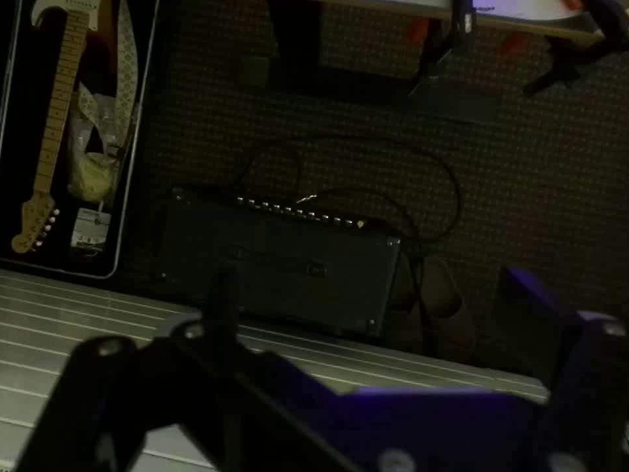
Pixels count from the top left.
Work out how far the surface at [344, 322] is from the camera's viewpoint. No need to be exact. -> 98 cm
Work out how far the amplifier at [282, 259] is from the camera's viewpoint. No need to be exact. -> 97 cm
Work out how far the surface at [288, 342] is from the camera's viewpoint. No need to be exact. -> 109 cm
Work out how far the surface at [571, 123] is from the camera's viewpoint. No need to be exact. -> 128 cm
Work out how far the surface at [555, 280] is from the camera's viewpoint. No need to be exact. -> 132 cm
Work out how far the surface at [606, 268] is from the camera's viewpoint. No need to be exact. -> 131 cm
